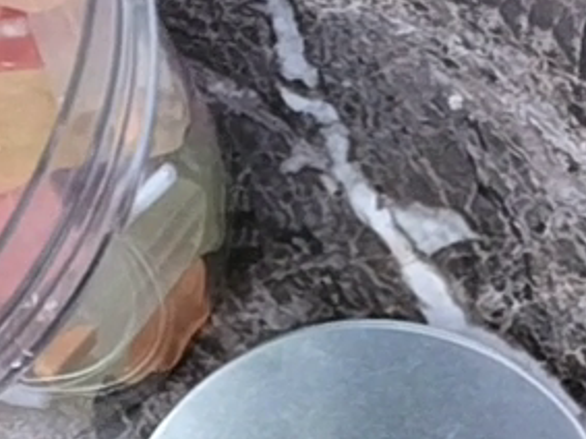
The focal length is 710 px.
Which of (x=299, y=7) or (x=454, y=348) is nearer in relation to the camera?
(x=454, y=348)

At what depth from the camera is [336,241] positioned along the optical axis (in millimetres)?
123

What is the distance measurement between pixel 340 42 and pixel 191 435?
0.08 m

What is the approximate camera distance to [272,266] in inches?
4.83

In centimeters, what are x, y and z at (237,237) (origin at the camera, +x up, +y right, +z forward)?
(-0.3, -1.0, 12.5)

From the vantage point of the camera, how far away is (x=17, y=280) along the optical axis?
7.1 centimetres

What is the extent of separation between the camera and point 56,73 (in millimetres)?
87

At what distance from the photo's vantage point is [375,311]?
4.67 inches

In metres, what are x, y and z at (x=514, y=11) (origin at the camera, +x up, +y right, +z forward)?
(0.041, 0.043, 0.130)

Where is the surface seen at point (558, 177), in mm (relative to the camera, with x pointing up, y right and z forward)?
(8, 47, 121)

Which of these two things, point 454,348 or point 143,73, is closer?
point 143,73

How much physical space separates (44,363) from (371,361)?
1.92 inches

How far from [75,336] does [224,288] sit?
43 millimetres

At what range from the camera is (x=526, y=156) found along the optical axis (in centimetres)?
12.2

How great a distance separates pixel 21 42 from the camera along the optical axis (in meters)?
0.09

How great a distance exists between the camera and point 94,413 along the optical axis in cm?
12.0

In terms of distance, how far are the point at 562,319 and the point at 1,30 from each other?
99 mm

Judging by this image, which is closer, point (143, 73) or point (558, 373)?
point (143, 73)

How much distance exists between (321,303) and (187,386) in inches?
1.07

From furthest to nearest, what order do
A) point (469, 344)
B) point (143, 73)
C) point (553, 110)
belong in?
point (553, 110) → point (469, 344) → point (143, 73)

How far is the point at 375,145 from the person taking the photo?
0.414 feet

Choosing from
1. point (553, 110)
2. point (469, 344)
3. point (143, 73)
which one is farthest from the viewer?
point (553, 110)

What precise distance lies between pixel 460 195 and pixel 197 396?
0.185 ft
